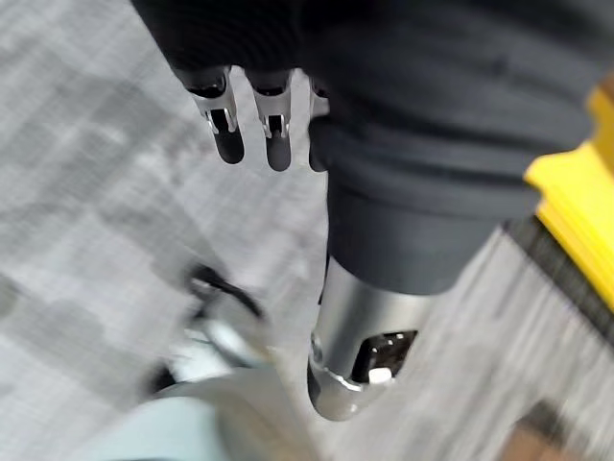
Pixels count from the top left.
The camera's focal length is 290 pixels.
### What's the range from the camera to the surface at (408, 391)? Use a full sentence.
The surface at (408, 391) lies at roughly 0.680 m from the camera.

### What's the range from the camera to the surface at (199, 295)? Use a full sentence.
The surface at (199, 295) lies at roughly 0.529 m from the camera.

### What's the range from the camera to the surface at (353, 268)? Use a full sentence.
The surface at (353, 268) lies at roughly 0.085 m from the camera.

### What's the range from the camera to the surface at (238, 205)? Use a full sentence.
The surface at (238, 205) lies at roughly 0.564 m from the camera.

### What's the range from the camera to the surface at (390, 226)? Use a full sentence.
The surface at (390, 226) lies at roughly 0.073 m from the camera.

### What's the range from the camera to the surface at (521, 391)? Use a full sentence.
The surface at (521, 391) lies at roughly 0.820 m from the camera.

